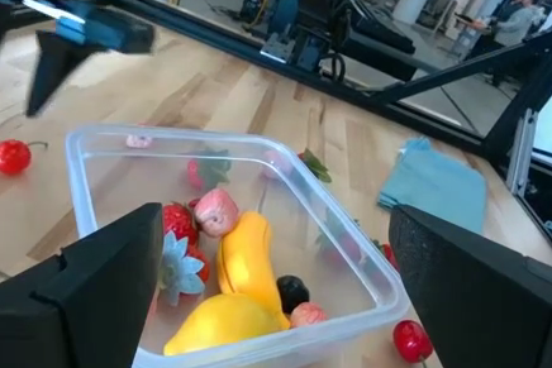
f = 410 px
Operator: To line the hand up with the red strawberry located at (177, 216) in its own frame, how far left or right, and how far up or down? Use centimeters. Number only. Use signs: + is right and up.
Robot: [-5.4, -8.3]
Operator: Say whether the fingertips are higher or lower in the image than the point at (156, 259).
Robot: higher
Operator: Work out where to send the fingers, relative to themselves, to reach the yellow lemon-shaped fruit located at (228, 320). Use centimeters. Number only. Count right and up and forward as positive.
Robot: [-1.7, -9.6, 6.8]
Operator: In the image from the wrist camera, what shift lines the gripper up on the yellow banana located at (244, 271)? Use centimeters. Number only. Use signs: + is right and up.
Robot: [-0.8, -9.7]
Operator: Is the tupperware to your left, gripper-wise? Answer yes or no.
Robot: yes
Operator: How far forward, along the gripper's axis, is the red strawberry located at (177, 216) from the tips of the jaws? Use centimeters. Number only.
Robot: 15.1
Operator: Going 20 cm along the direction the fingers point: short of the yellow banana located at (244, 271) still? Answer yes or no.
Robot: no
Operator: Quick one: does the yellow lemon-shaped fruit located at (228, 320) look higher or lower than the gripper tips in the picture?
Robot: lower
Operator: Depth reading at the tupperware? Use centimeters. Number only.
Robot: 30.9
